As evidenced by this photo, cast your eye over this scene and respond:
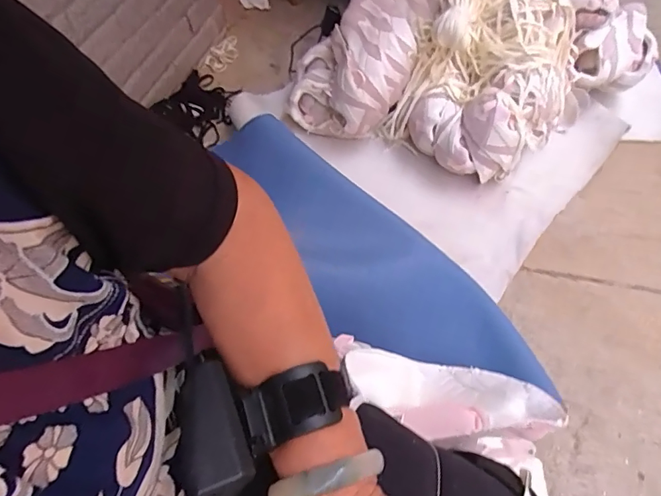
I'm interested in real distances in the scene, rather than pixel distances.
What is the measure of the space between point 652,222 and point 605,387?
1.339ft

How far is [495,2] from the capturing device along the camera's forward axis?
972mm

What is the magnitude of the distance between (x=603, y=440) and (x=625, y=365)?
148 mm

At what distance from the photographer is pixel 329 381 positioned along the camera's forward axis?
0.897 feet

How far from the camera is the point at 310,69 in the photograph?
112.5cm

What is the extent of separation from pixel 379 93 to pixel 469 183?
290 mm

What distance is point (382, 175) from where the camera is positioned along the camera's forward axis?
1092mm

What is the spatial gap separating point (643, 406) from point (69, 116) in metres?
0.91

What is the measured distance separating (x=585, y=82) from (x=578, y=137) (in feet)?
0.44

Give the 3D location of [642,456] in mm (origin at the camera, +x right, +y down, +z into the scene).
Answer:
(502, 335, 724)

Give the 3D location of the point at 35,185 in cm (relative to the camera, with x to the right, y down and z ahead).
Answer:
(-11.3, -2.4, 18.8)

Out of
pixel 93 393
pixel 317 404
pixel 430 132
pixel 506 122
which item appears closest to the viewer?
pixel 93 393

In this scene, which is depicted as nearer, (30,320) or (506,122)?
(30,320)

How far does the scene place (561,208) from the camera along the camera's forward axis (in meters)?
1.01

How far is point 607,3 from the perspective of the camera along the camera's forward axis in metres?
1.01

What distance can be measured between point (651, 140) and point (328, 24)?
88.0 centimetres

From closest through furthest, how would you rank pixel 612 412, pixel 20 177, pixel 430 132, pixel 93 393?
pixel 20 177
pixel 93 393
pixel 612 412
pixel 430 132

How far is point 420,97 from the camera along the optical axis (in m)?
1.05

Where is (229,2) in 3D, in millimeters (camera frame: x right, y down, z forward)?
(-310, -768, 1470)

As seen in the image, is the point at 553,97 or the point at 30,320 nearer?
the point at 30,320

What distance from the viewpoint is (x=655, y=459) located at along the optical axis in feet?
2.37

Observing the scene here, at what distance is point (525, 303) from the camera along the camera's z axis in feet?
2.93

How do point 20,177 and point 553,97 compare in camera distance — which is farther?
point 553,97
